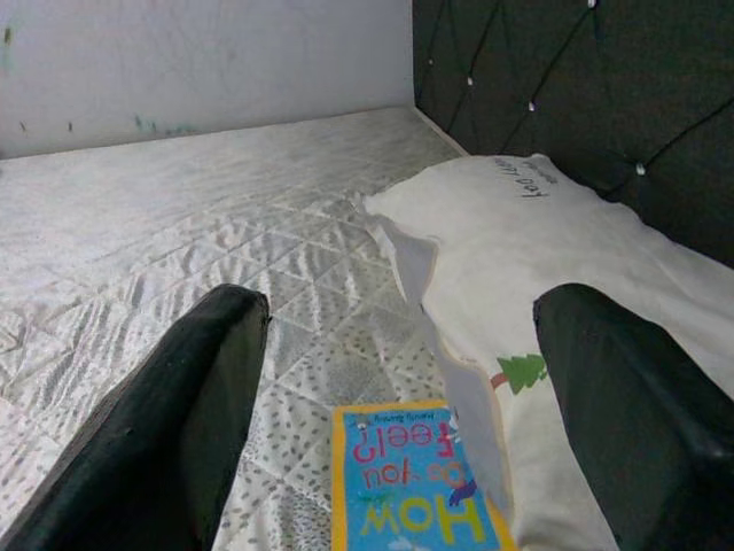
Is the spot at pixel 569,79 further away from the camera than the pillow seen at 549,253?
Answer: Yep
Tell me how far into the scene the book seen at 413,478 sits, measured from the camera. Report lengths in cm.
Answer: Approximately 46.8 cm
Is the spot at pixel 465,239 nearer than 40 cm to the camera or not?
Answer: Nope
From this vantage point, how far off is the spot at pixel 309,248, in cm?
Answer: Approximately 83.4 cm
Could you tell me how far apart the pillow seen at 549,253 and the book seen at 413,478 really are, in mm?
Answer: Approximately 269 mm
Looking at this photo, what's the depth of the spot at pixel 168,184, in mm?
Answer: Approximately 1113 mm
